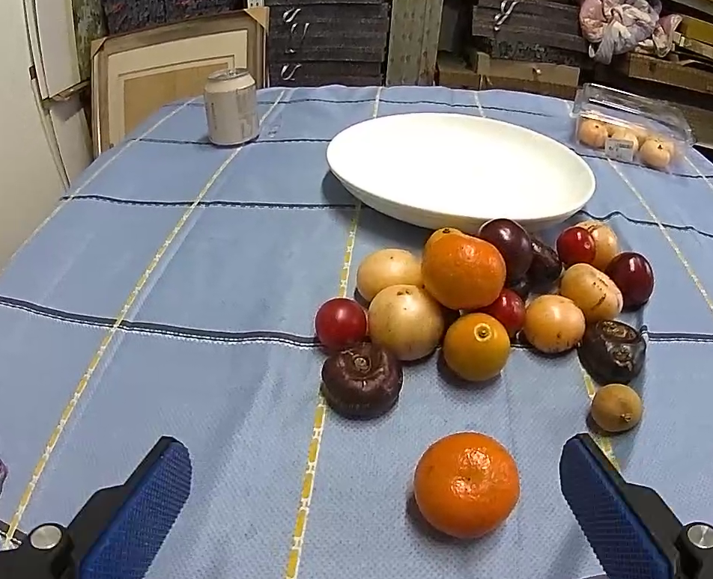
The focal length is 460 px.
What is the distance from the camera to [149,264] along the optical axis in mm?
349

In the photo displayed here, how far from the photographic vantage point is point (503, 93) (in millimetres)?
704

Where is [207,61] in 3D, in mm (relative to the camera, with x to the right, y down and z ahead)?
(-475, -723, 1281)

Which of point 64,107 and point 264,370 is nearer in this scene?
point 264,370

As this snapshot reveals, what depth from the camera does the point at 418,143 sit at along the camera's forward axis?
1.635ft

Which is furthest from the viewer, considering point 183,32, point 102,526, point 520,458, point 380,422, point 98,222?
point 183,32

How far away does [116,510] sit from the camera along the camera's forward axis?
0.245ft

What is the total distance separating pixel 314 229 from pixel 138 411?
0.207 metres

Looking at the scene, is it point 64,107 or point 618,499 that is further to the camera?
point 64,107

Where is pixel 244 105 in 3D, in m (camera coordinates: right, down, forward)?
(-0.135, -0.221, 0.510)

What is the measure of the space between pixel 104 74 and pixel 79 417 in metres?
1.523

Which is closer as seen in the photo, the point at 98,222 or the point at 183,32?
the point at 98,222

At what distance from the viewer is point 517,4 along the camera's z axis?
1.188 metres

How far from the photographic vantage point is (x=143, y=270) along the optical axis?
342mm

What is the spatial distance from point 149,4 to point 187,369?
1.616 meters

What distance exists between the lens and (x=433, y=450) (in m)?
0.185

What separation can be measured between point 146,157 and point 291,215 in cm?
25.2

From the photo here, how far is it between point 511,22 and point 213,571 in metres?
1.538

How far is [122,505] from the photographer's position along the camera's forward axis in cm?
7.7

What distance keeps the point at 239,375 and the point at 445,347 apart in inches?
4.72

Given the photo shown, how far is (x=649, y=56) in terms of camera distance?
1099 mm

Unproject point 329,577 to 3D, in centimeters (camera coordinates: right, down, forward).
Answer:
(-1.3, 12.3, 17.0)

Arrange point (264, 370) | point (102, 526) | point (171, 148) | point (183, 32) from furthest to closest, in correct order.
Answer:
point (183, 32)
point (171, 148)
point (264, 370)
point (102, 526)
